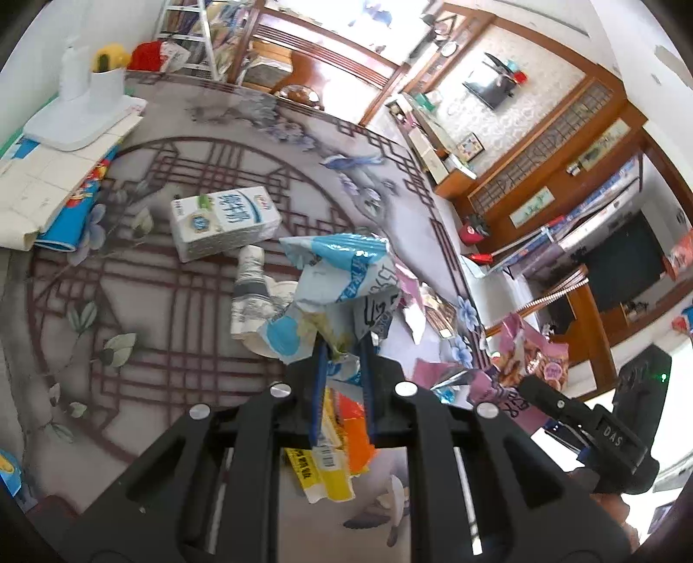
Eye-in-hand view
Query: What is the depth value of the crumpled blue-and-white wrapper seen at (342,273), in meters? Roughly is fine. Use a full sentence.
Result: In this image, the depth of the crumpled blue-and-white wrapper seen at (342,273) is roughly 0.10 meters.
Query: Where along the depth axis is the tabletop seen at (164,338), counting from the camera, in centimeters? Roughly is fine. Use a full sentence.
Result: The range from the camera to the tabletop seen at (164,338) is 19 centimeters.
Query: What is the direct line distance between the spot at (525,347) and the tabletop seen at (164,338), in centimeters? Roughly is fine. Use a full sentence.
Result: The segment joining the spot at (525,347) and the tabletop seen at (164,338) has a length of 32 centimeters.
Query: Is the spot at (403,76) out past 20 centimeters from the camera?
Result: yes
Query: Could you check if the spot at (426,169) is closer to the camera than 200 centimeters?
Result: no
